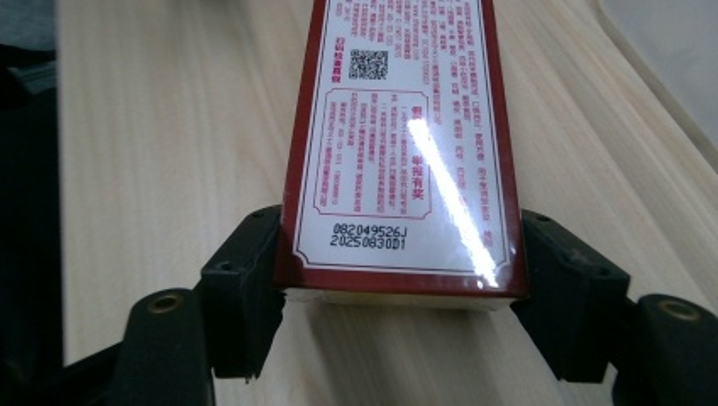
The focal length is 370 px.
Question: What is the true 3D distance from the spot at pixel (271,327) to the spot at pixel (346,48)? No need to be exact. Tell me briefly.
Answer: About 7 centimeters.

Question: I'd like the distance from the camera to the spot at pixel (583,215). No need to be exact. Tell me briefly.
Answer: Its depth is about 12 centimeters.

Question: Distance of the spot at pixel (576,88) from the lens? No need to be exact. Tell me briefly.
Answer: Roughly 14 centimeters from the viewpoint.

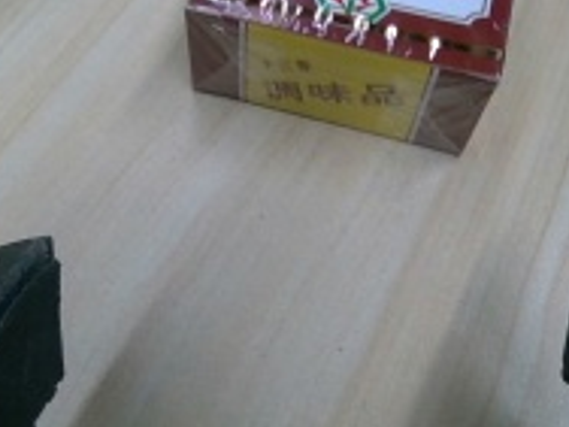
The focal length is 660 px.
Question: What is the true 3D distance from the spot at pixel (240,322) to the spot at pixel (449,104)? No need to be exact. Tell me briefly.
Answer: About 6 centimeters.

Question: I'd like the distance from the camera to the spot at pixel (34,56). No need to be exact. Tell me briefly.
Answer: Its depth is about 15 centimeters.

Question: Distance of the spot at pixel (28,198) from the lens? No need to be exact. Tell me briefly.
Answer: Roughly 13 centimeters from the viewpoint.

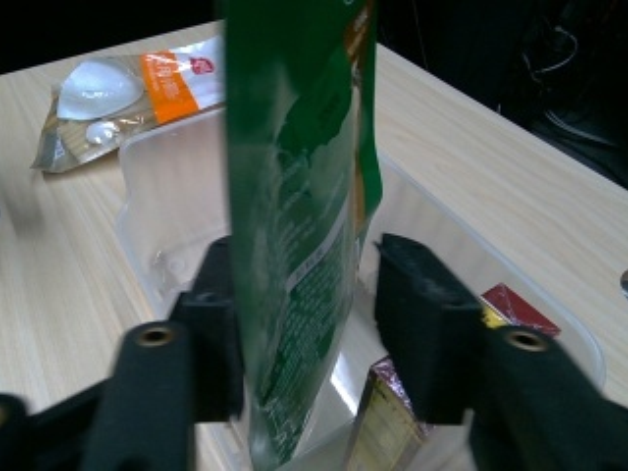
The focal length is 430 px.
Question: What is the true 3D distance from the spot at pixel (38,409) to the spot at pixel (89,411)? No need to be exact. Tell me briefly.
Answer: About 21 centimeters.

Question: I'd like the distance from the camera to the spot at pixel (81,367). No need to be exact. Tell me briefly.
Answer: Its depth is about 24 centimeters.

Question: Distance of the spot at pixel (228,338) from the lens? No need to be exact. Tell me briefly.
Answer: Roughly 7 centimeters from the viewpoint.

